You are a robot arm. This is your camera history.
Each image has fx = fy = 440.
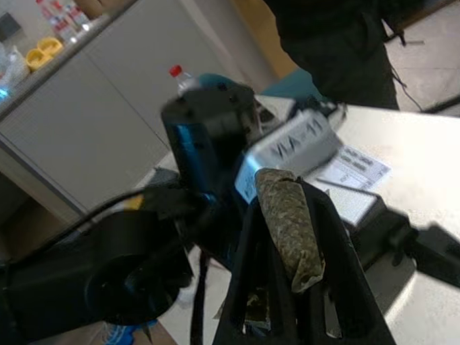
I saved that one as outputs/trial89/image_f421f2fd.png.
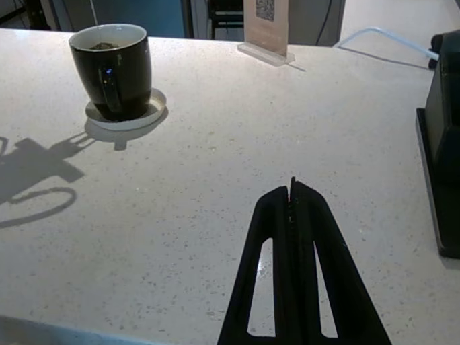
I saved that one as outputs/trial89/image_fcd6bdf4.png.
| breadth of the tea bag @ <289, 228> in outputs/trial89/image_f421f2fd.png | 10 mm. |
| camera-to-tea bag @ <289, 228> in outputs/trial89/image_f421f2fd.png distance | 105 mm. |
